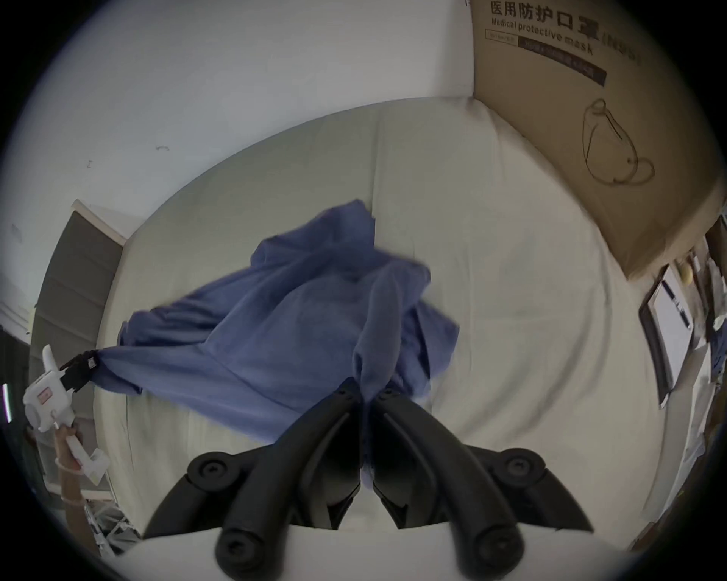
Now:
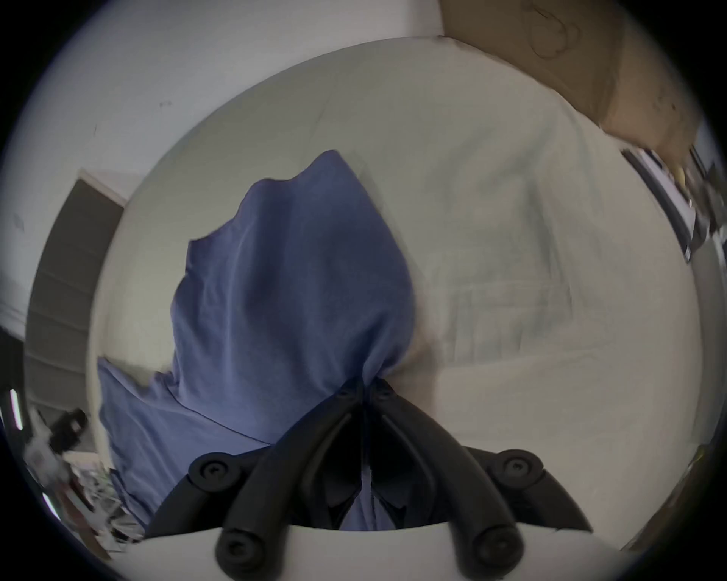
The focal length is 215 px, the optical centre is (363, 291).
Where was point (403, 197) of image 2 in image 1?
hidden
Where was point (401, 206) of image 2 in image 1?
hidden
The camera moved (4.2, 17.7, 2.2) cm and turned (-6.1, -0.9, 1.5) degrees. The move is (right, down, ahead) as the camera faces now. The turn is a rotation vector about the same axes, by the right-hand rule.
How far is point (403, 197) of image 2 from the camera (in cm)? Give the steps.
In image 1: hidden, so can't triangulate
Estimated depth: about 12.6 cm
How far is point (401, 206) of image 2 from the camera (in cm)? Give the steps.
In image 1: hidden, so can't triangulate
Estimated depth: about 12.4 cm
